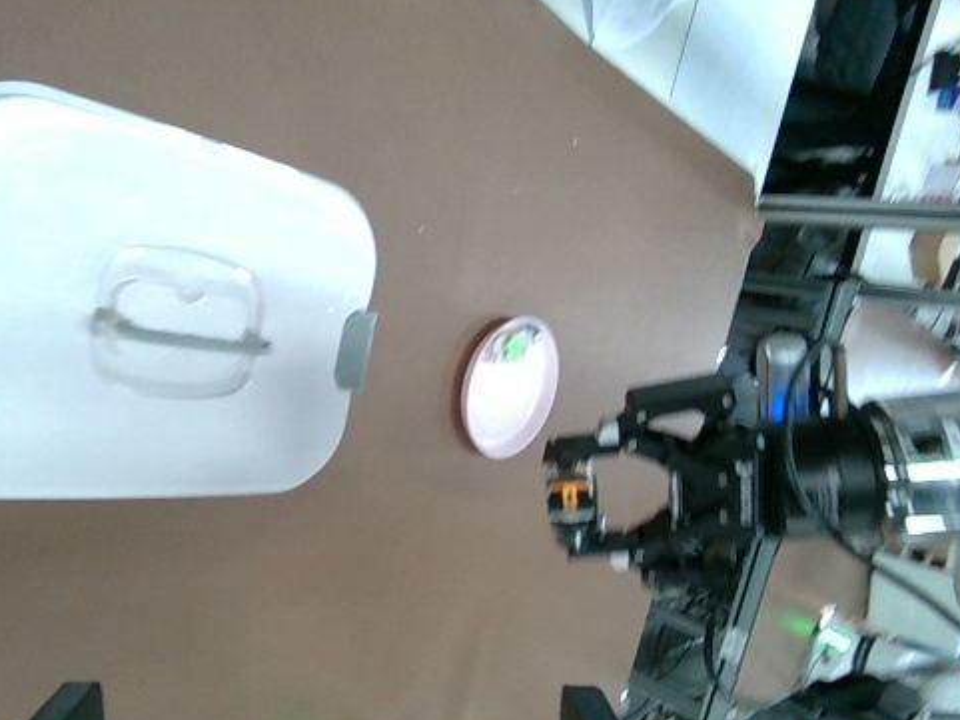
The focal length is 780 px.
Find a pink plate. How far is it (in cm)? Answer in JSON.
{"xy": [503, 389], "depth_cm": 100.5}
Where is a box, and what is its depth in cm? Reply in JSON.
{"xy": [116, 300], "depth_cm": 47.6}
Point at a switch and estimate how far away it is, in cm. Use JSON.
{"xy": [569, 499], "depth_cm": 45.3}
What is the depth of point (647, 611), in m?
1.50
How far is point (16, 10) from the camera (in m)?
0.54
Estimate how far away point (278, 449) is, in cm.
59.9
